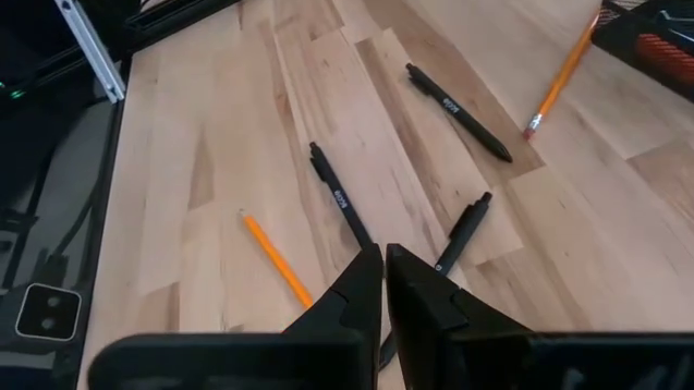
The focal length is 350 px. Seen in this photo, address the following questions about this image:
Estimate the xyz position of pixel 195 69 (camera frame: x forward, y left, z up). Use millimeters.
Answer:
(464, 197, 164)

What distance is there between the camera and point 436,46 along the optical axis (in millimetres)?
344

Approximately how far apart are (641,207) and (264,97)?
344 millimetres

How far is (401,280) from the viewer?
0.270 feet

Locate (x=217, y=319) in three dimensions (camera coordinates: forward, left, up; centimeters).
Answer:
(27.1, 9.9, -9.5)

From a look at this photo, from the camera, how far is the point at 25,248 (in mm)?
1669

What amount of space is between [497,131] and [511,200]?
6.3 cm

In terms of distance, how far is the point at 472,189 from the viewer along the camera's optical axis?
25.8cm

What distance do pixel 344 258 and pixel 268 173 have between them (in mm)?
118

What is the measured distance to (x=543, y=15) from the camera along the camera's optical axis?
320 mm

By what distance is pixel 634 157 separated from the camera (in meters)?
0.231

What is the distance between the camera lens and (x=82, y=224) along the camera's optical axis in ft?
1.205

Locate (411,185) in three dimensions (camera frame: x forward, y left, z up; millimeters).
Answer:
(275, -50, 7)

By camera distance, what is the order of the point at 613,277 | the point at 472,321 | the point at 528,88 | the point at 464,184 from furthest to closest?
the point at 528,88 > the point at 464,184 > the point at 613,277 > the point at 472,321

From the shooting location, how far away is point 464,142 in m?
0.280

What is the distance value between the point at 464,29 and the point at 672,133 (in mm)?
194

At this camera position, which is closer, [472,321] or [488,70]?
[472,321]

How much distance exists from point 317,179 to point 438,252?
122 mm

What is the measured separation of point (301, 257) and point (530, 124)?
202mm

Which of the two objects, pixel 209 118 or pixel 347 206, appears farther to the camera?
pixel 209 118

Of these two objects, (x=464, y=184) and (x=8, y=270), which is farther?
(x=8, y=270)

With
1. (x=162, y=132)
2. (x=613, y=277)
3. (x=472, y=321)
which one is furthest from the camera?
(x=162, y=132)

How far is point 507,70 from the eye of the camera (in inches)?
11.89
